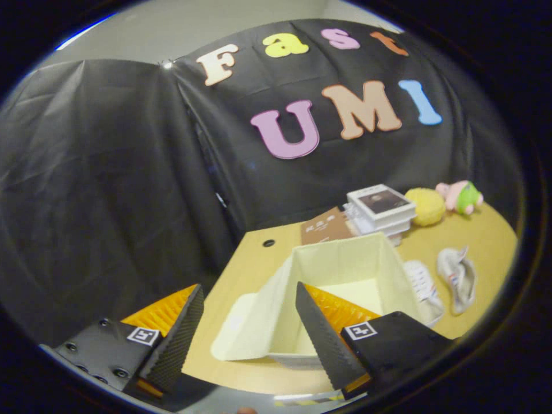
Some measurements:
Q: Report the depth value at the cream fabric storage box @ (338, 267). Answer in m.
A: roughly 0.389m
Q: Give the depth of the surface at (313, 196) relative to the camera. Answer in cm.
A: roughly 97.3cm
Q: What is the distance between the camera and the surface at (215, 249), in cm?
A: roughly 89.5cm
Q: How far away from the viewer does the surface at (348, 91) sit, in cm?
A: roughly 70.7cm
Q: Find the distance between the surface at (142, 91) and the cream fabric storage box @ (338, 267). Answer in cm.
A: roughly 119.0cm
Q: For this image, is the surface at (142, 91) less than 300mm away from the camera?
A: no
